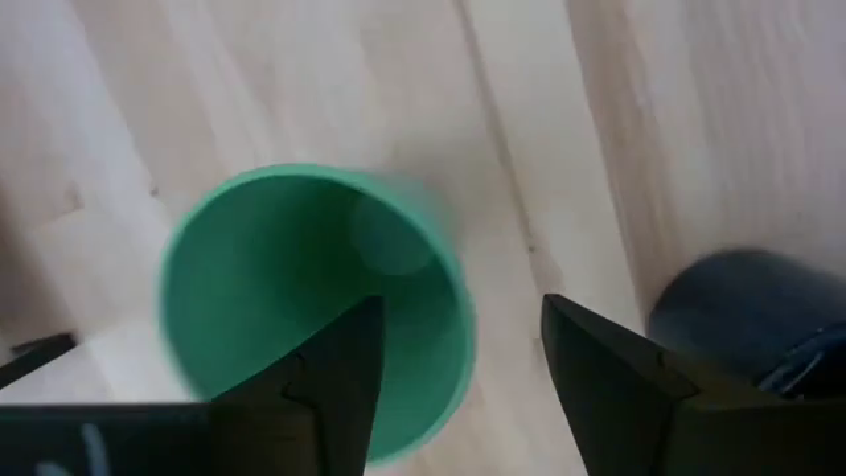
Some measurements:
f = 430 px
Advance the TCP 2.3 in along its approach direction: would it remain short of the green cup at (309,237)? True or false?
True.
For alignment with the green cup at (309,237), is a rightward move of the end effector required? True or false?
False.
